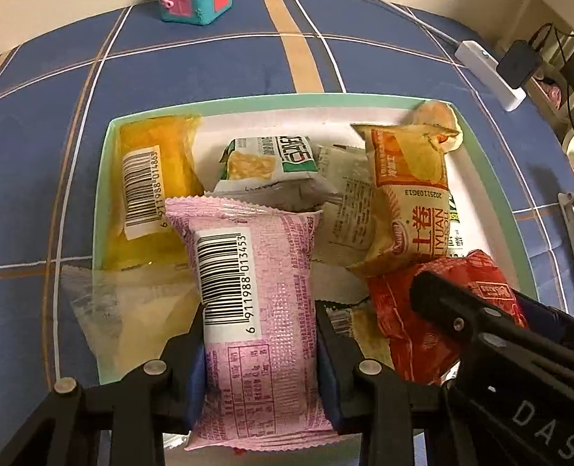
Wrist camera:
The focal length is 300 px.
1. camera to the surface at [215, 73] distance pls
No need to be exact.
It's 9 inches away.
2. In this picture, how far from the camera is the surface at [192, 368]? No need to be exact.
That's 3 inches.
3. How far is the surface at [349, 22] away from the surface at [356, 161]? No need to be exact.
It comes to 11 inches.
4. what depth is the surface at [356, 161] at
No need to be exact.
It's about 7 inches away.
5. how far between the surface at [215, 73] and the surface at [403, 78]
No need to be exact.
Around 8 inches.
